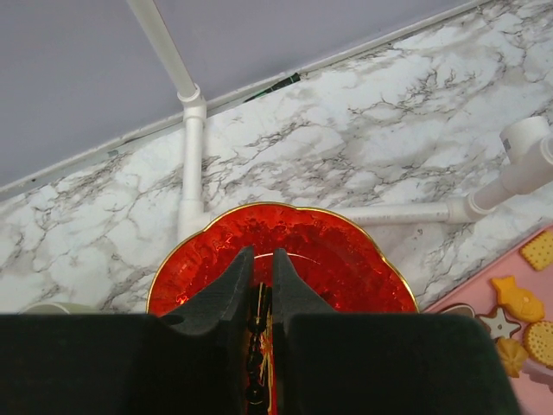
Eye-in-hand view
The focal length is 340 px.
The scene depth at the point at x=14, y=177 is 52.7 centimeters.
Along the camera's viewing axis, the point at x=511, y=41 is 51.8 centimeters out.
Looking at the point at x=212, y=257 and the point at x=94, y=209, what sits nearer the lens is the point at x=212, y=257.
